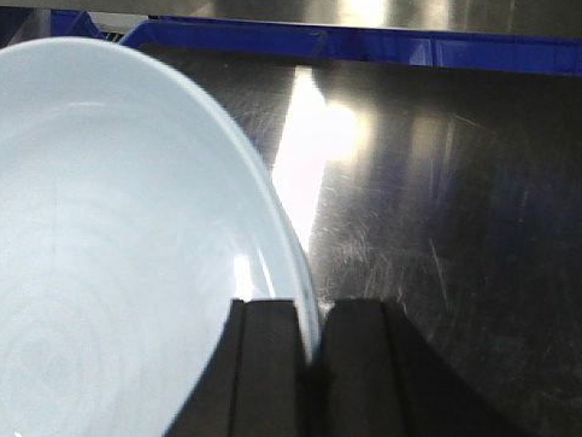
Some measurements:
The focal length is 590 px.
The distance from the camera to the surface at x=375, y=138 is 18.3 inches.
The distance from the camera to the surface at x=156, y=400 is 5.9 inches.
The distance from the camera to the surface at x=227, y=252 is 5.8 inches.
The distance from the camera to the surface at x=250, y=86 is 21.9 inches.
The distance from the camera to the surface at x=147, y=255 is 6.3 inches.
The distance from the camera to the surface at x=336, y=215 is 16.4 inches.
